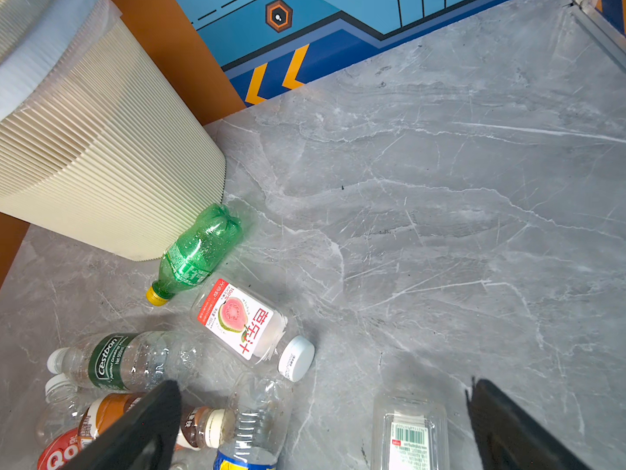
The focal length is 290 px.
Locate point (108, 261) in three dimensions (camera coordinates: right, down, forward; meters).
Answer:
(-0.364, 0.044, 0.542)

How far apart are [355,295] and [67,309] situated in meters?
0.51

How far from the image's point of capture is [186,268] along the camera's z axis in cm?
39.7

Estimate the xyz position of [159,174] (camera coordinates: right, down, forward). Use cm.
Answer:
(-19.5, -7.3, 38.3)

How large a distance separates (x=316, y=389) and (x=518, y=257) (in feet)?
0.80

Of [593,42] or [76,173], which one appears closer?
[76,173]

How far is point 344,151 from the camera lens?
0.44 meters

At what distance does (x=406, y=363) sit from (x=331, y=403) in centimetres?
8.6

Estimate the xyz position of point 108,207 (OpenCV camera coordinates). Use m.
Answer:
(-0.246, -0.032, 0.367)

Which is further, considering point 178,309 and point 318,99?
point 318,99

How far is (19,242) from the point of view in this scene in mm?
737

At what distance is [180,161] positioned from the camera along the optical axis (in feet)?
1.36

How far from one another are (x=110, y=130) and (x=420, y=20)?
492 millimetres

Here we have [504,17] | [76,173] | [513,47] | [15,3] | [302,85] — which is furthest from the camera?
[302,85]

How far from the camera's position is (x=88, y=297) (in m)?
0.52

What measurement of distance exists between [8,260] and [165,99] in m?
0.64

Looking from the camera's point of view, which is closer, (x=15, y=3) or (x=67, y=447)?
(x=15, y=3)

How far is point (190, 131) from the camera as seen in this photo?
44.6cm

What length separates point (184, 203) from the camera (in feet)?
1.39

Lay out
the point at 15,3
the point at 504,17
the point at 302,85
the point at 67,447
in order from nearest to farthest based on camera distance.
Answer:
the point at 15,3
the point at 67,447
the point at 504,17
the point at 302,85

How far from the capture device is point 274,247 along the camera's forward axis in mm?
416

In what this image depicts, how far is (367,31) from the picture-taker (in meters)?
0.50

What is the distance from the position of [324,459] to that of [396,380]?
0.10 meters
